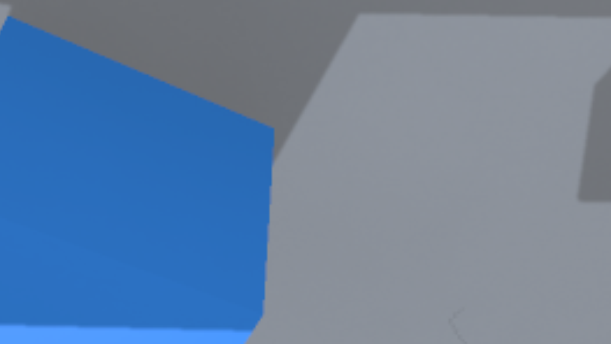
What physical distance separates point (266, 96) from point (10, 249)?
43 millimetres

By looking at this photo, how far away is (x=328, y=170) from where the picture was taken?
0.136 metres

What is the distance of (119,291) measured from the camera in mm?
101

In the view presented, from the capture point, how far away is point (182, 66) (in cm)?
12.7

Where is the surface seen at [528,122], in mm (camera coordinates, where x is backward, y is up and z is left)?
(-131, 6, -28)

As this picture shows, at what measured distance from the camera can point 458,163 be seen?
13.5 cm

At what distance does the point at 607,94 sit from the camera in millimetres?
129

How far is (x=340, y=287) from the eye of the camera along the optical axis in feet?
0.483

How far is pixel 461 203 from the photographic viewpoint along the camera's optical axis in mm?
138

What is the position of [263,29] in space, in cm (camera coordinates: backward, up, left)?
(-12.4, 1.7, 0.5)

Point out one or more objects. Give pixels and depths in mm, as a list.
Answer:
- block (73, 268): 99 mm

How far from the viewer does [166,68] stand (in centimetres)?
12.7
